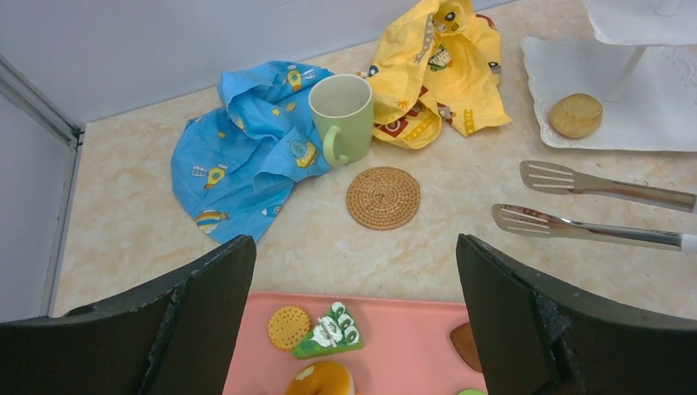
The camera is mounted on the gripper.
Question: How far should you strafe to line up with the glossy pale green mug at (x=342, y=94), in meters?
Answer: 0.017 m to the left.

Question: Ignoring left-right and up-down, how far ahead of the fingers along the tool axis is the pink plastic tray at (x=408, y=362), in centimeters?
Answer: 2.3 cm.

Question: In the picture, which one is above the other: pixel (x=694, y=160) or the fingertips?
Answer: Pixel (x=694, y=160).

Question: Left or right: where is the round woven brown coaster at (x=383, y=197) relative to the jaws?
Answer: Right.

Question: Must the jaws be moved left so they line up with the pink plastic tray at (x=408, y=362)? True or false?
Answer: False.

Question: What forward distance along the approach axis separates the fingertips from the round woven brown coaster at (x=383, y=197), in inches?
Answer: 8.9 in.

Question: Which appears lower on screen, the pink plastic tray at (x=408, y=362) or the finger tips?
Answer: The pink plastic tray at (x=408, y=362).

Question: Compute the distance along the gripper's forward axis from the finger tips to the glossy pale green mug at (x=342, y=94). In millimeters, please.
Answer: 335 mm.

